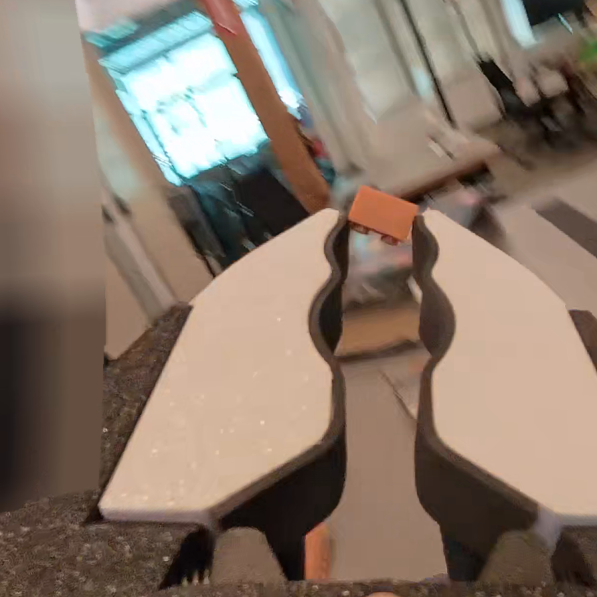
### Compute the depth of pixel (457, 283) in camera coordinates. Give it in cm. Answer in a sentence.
Looking through the camera, pixel (457, 283) is about 10 cm away.

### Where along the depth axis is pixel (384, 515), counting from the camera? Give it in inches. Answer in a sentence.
The range from the camera to pixel (384, 515) is 17 in.

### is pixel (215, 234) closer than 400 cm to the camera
yes

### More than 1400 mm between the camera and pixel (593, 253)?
no

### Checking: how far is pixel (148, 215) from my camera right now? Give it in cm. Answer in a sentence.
From where the picture was taken, pixel (148, 215) is about 430 cm away.

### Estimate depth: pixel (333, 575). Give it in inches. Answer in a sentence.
In camera coordinates, pixel (333, 575) has a depth of 16 in.

